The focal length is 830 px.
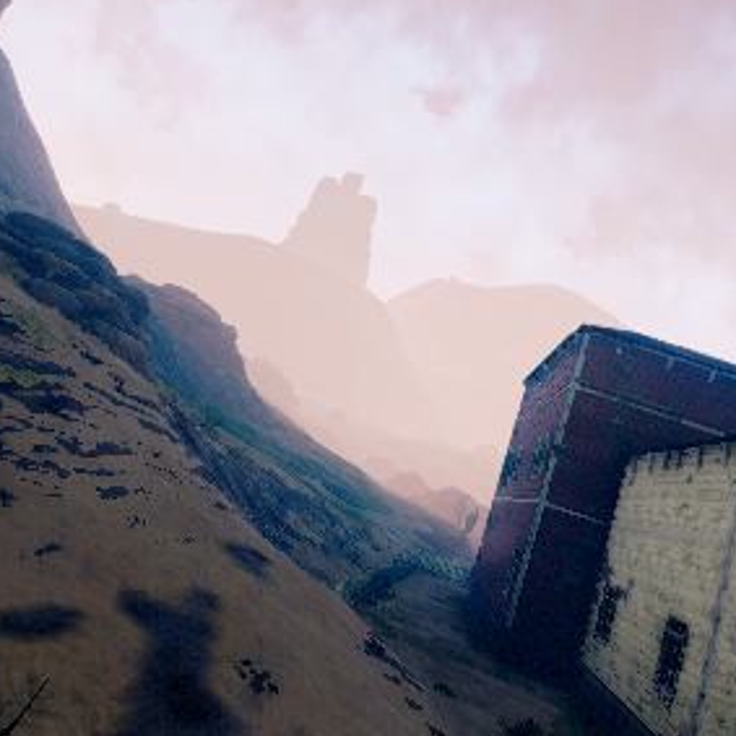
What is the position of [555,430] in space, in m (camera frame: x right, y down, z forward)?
(6.66, 2.01, 29.38)

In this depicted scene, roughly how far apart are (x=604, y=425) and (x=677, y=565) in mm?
9349

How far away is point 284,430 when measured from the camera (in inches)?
2867

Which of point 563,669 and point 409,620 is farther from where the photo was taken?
point 409,620

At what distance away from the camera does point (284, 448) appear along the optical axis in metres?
63.9

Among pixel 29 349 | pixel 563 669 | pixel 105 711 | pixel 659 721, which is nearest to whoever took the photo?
pixel 105 711

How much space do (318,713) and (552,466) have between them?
54.1ft

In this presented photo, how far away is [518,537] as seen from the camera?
30713 millimetres

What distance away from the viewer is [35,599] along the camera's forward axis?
13163 mm

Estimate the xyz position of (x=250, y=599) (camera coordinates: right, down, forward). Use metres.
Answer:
(-2.03, 4.03, 16.16)

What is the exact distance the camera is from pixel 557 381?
106ft

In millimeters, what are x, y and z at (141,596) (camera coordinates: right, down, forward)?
(-3553, 3526, 14465)

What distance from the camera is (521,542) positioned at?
29.6 metres

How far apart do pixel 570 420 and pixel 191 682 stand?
60.7 feet

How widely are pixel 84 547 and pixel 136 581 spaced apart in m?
1.14

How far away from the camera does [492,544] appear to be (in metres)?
38.1

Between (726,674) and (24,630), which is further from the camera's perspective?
(726,674)

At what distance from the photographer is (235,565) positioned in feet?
56.4

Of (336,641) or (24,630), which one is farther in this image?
(336,641)

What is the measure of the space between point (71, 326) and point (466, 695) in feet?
49.1

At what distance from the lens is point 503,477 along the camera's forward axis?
1640 inches

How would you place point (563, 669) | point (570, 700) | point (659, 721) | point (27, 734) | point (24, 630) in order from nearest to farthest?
point (27, 734)
point (24, 630)
point (659, 721)
point (570, 700)
point (563, 669)

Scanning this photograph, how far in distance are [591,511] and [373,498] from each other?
129 ft
